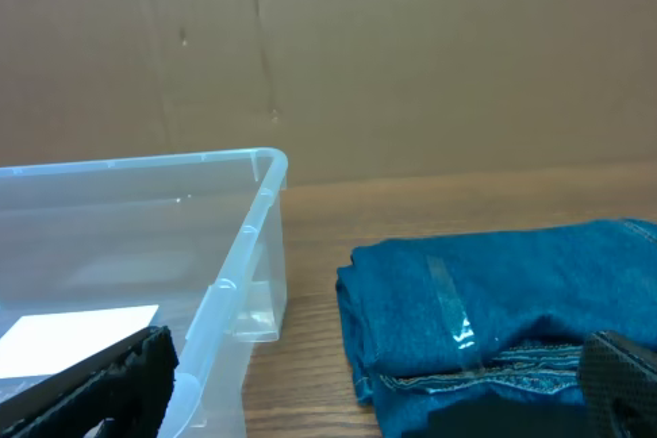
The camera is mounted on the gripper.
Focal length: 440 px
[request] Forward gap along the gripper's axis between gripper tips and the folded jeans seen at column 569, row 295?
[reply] Approximately 16.3 cm.
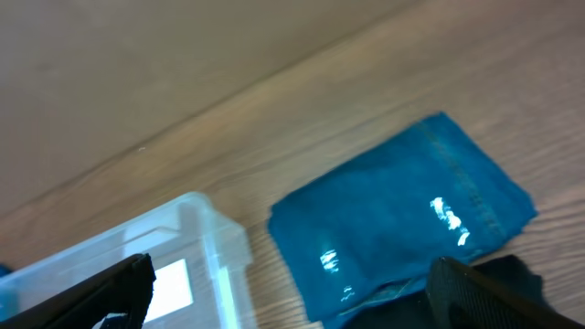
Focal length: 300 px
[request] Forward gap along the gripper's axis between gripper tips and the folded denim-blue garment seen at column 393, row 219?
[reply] Approximately 22.1 cm.
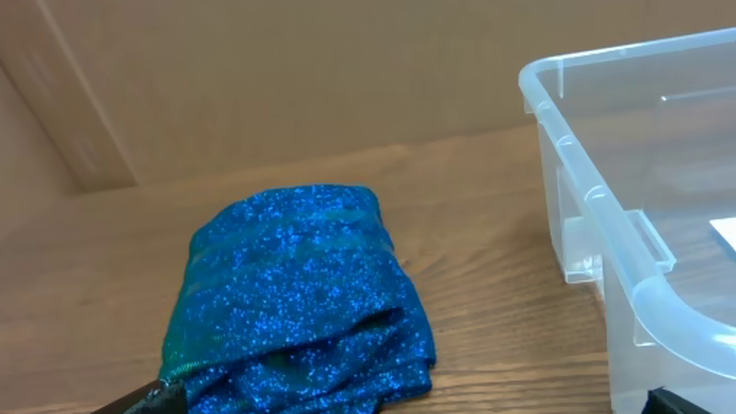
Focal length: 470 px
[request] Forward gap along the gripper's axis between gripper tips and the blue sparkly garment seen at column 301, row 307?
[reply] Approximately 16.6 cm.
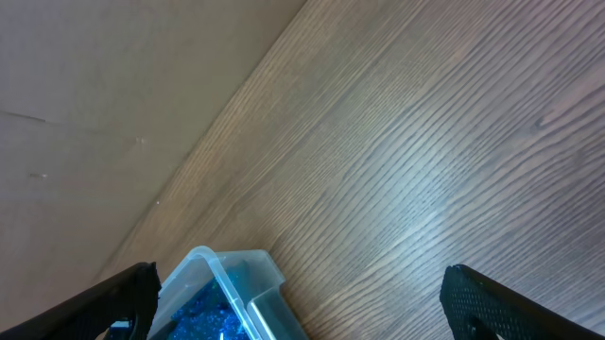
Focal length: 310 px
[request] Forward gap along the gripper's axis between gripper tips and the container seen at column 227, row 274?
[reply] Approximately 21.5 cm.
